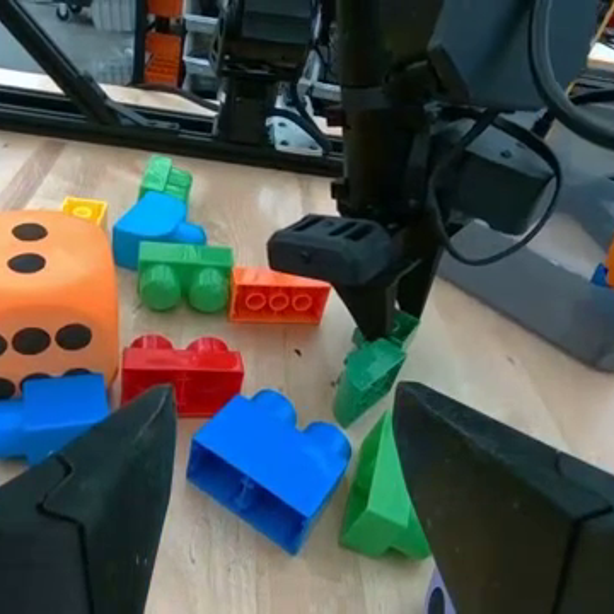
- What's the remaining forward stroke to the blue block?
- 4.6 inches
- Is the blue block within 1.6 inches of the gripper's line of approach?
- no
